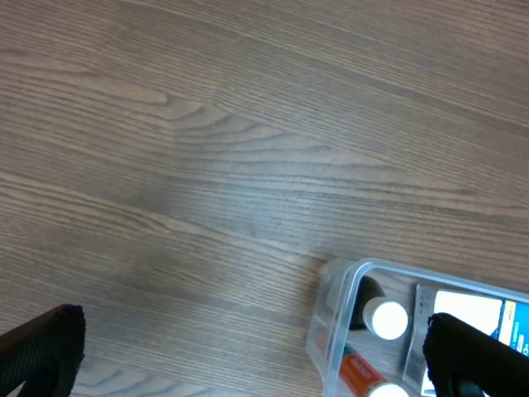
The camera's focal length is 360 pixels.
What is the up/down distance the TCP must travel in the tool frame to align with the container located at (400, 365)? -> down: 0.276 m
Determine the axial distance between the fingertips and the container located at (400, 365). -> around 0.210 m
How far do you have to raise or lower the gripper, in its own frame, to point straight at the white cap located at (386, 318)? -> down: 0.135 m
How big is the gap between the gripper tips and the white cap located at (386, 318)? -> around 0.221 m
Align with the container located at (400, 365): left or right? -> right
